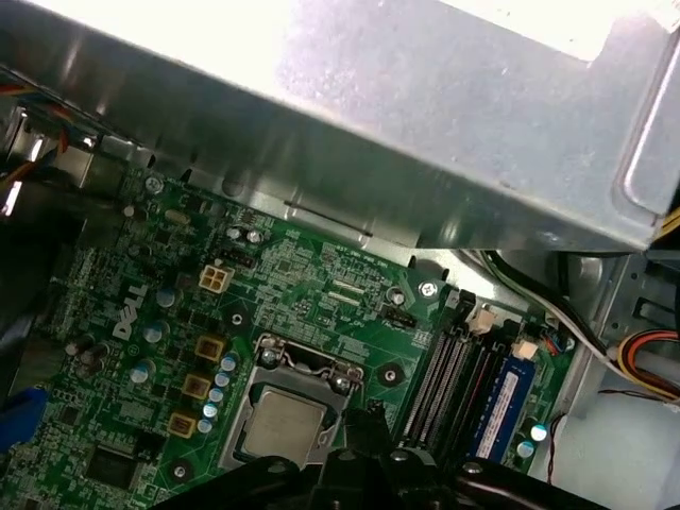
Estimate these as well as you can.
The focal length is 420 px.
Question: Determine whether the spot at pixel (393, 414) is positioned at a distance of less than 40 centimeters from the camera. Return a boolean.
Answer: true

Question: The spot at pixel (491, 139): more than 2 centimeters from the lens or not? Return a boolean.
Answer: true

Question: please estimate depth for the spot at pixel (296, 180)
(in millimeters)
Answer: 116 millimeters

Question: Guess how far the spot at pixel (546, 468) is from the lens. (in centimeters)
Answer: 20.6 centimeters

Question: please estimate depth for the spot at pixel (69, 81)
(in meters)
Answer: 0.093 meters

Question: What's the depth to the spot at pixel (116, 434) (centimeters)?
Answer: 19.0 centimeters

